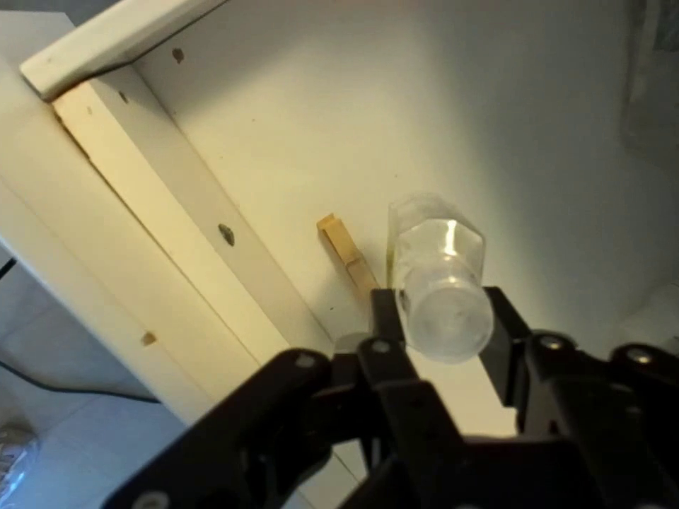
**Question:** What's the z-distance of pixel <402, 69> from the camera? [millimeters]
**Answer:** 252 mm

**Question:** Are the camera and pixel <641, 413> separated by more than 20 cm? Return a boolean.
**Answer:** false

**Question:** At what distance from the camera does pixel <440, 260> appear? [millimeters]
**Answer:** 166 mm

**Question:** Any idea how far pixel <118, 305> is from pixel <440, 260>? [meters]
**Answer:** 0.098 m

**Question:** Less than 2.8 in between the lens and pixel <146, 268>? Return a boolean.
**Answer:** false

